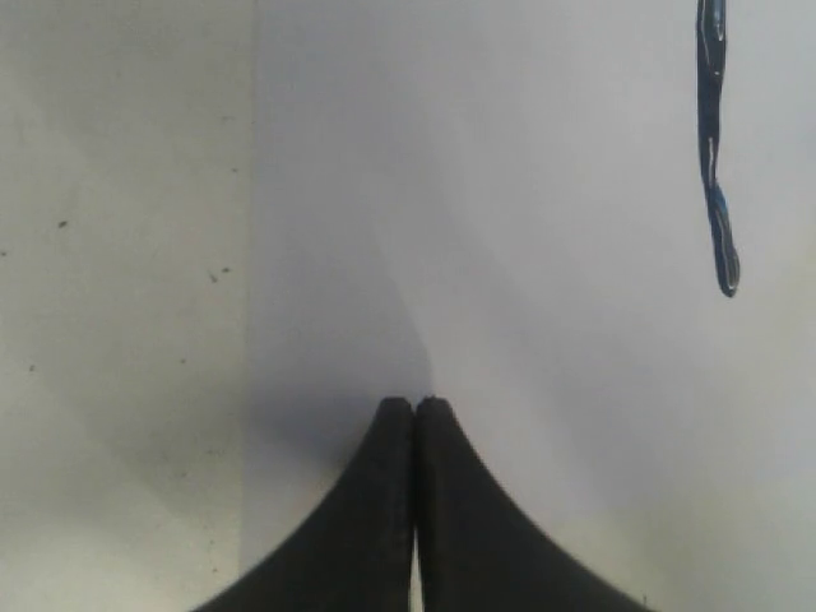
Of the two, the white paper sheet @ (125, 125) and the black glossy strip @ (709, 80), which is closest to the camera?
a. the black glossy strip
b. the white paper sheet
b
